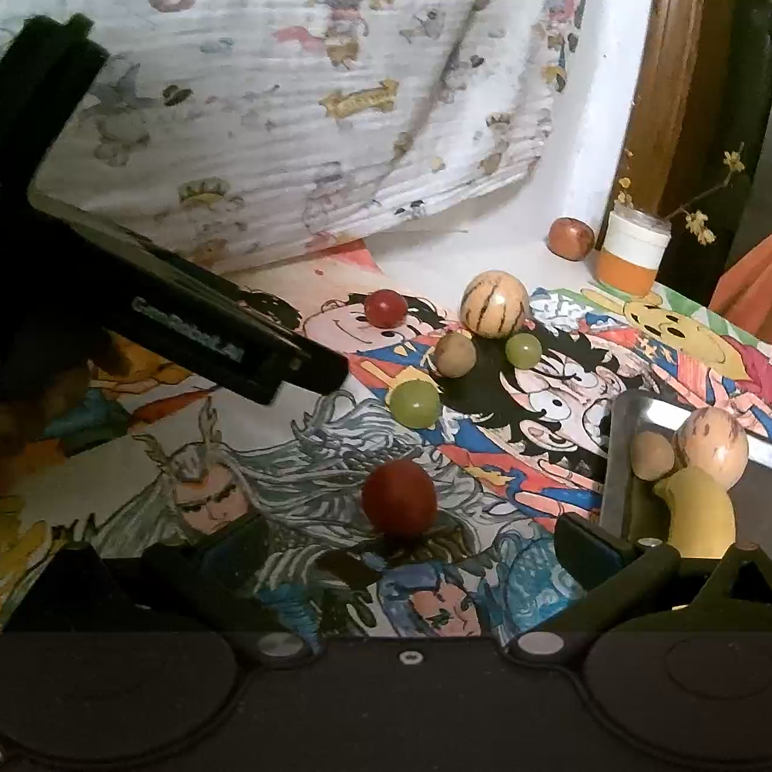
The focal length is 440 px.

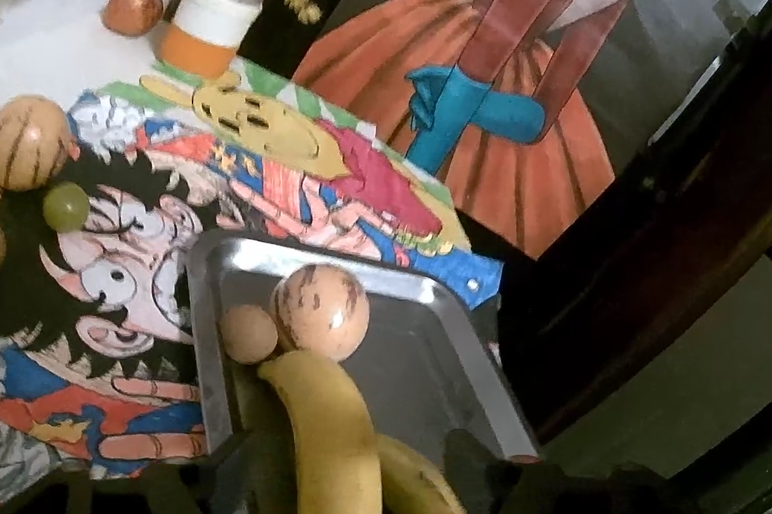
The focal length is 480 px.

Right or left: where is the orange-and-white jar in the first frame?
Right.

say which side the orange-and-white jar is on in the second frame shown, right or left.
Left.

